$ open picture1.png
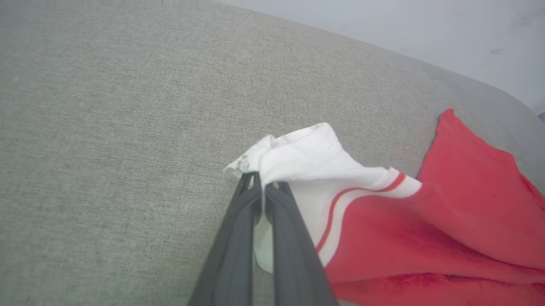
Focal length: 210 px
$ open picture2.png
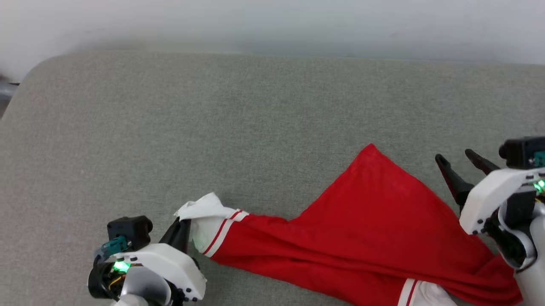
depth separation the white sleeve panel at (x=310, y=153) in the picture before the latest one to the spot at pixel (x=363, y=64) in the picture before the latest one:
0.21 m
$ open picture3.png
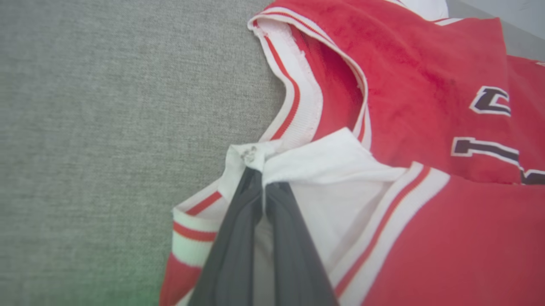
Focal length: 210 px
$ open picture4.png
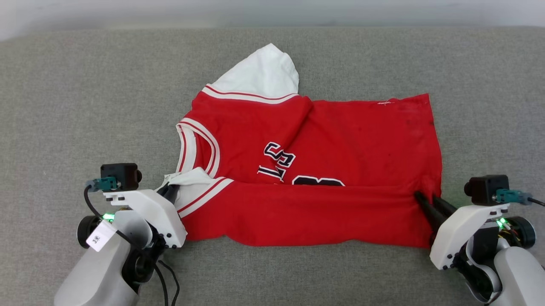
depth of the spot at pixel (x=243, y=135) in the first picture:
0.19 m
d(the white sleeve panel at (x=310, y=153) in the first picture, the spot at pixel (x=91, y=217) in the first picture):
0.15 m
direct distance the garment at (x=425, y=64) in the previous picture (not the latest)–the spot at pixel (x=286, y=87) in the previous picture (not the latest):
0.11 m
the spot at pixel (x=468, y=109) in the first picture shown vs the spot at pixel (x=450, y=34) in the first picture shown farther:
the spot at pixel (x=450, y=34) in the first picture shown
